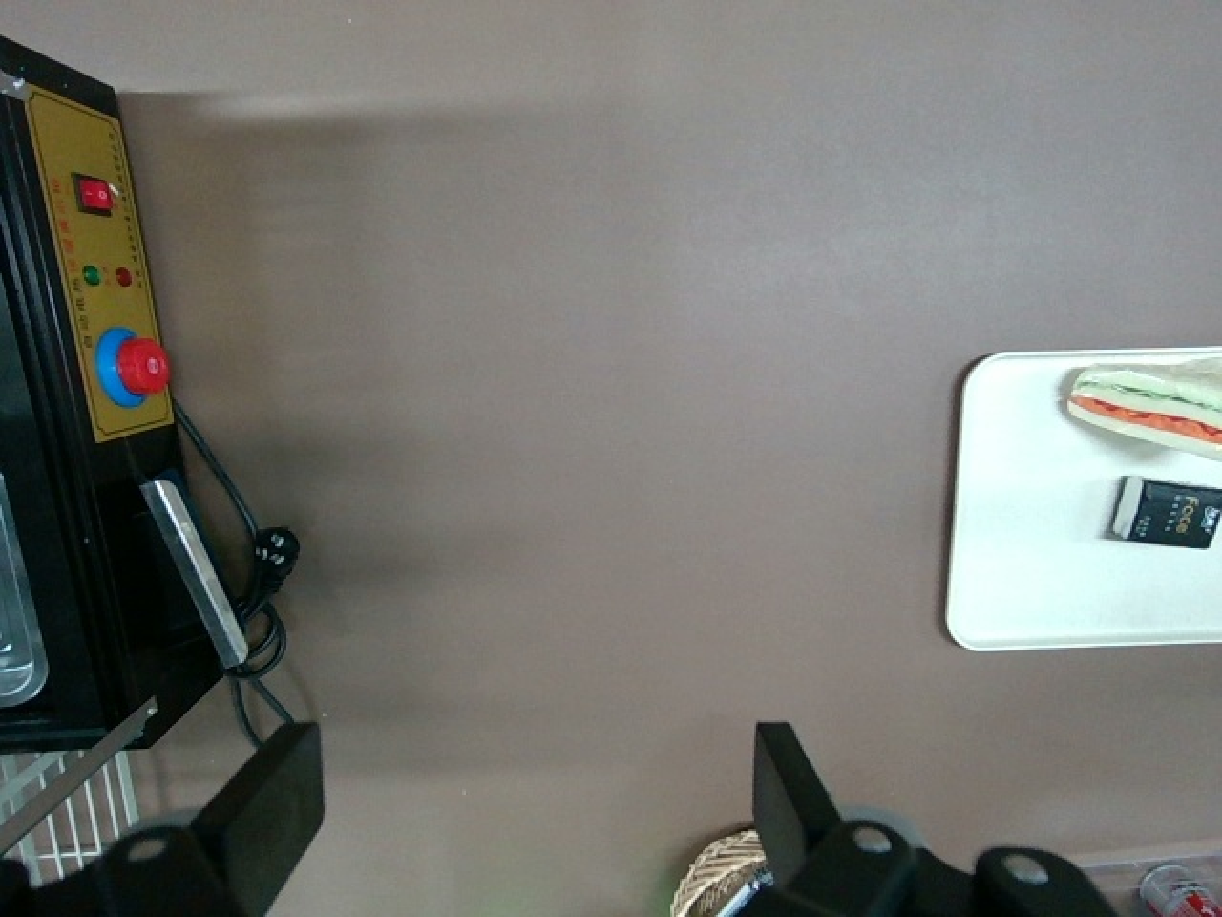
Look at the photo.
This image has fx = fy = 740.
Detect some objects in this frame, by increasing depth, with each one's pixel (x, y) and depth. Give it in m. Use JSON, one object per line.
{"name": "black control box", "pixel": [98, 619], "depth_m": 0.470}
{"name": "sandwich", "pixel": [1169, 405], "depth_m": 0.521}
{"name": "black and white eraser", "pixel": [1150, 512], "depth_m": 0.578}
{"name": "white tray", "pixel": [1035, 560], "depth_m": 0.619}
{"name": "wicker basket", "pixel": [726, 874], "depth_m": 0.635}
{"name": "white wire rack", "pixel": [81, 830], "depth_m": 0.643}

